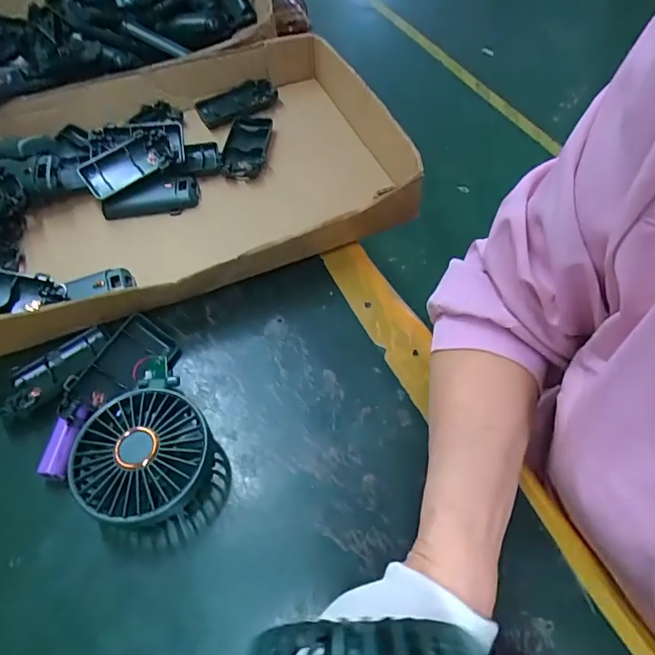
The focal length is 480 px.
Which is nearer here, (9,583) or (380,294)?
(9,583)

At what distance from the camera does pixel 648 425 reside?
0.216 metres

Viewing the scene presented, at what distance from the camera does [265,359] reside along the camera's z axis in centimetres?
39.1

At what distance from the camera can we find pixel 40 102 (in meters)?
0.529

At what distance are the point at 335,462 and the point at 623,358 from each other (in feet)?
0.644

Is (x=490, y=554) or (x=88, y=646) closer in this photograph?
(x=490, y=554)

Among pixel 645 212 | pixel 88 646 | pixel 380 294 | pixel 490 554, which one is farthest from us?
pixel 380 294

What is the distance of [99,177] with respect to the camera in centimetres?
48.2

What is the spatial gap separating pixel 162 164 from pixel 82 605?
392 mm

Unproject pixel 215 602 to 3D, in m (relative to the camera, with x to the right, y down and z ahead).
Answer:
(-0.069, 0.169, 0.296)

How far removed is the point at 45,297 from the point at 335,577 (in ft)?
1.032

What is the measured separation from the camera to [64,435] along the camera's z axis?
1.114 feet

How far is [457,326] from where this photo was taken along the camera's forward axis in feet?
1.108

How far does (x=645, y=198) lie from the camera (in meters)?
0.202

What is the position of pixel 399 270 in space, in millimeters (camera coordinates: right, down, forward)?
(196, -155, 1303)

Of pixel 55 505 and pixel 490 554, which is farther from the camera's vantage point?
pixel 55 505

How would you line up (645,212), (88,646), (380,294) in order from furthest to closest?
(380,294)
(88,646)
(645,212)

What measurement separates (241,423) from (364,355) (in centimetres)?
11.0

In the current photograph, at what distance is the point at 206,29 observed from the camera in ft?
1.980

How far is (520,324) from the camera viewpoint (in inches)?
12.14

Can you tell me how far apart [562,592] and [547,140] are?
1.651 m

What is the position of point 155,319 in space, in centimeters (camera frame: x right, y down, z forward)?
(-14.9, -0.7, 41.5)

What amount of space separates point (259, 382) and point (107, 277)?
6.54 inches
